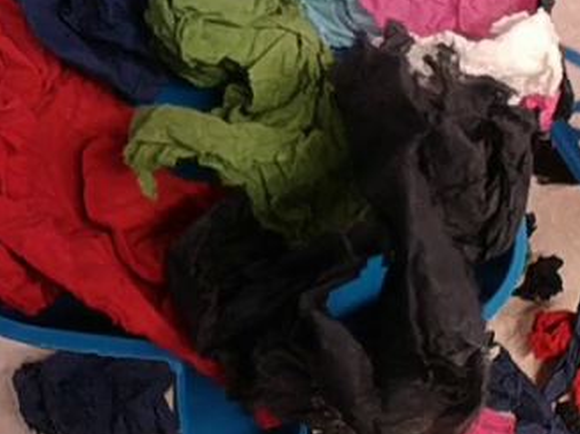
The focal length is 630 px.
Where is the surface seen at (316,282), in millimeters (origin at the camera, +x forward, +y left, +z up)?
(86, -4, -9)

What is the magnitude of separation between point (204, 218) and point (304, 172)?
0.02 metres

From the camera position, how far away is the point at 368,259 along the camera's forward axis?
0.09m

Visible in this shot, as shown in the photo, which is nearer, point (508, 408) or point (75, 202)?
point (75, 202)

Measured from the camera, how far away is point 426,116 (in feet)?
0.30

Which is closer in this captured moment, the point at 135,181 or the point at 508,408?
the point at 135,181

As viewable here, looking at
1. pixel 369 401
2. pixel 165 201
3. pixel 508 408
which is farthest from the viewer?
pixel 508 408

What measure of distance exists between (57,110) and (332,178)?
0.05 meters

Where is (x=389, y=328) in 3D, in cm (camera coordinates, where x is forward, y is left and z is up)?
(8.2, -1.3, -1.5)

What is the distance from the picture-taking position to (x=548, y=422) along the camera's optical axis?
30.4 centimetres

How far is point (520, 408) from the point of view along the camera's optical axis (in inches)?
12.07

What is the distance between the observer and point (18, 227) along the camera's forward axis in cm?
9.2

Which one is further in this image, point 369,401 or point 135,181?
point 135,181

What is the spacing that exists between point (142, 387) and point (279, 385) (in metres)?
0.20

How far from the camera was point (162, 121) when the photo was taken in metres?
0.10

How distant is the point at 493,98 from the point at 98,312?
0.250 feet

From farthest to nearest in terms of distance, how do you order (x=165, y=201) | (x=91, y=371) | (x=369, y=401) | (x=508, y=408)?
(x=508, y=408), (x=91, y=371), (x=165, y=201), (x=369, y=401)

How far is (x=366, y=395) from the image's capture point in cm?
7.8

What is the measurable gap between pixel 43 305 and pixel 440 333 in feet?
0.20

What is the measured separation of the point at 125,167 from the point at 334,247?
38 mm

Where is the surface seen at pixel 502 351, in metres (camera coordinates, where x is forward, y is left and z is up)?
(0.328, -0.117, -0.075)

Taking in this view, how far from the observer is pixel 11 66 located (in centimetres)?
10.3

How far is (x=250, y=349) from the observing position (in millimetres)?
90
